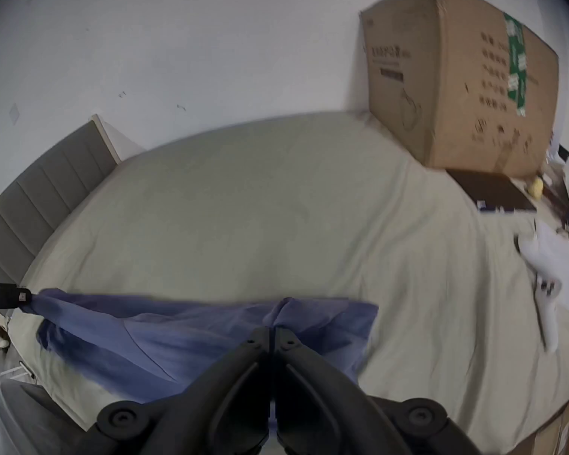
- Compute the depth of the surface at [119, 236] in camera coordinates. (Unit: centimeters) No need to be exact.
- 44 centimeters
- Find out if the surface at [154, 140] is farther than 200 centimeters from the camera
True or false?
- false
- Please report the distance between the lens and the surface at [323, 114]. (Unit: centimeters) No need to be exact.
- 88 centimeters
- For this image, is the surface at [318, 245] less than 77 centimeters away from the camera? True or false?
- true
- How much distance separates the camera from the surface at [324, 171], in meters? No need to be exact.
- 0.50 meters
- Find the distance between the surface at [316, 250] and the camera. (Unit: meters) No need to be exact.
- 0.33 meters
